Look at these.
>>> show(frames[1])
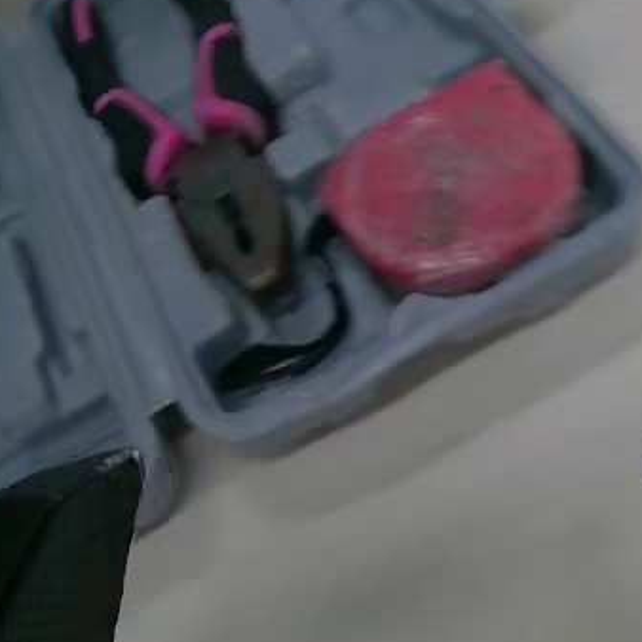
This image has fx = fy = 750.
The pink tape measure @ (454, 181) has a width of 58 millimeters.
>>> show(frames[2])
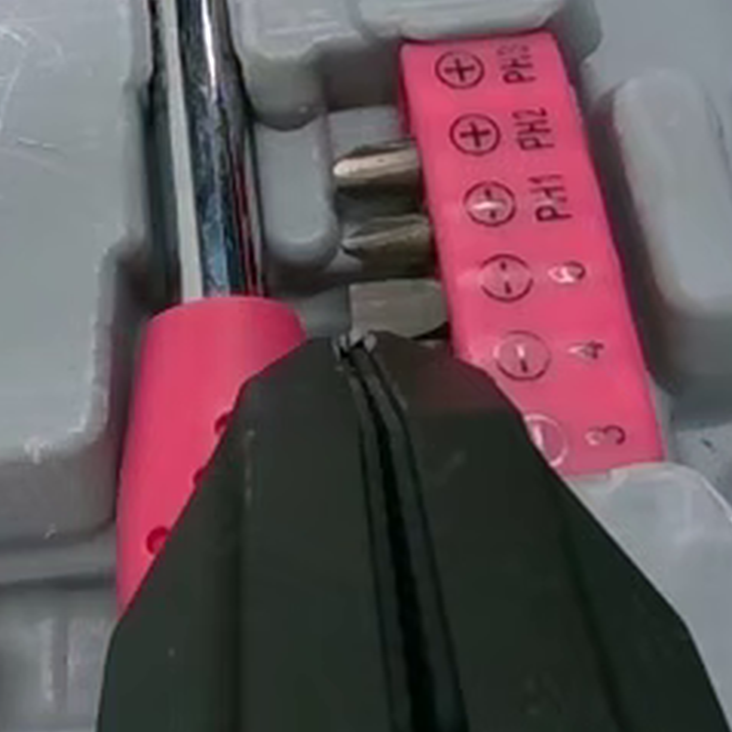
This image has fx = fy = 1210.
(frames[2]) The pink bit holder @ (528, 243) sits 111 millimeters from the camera.
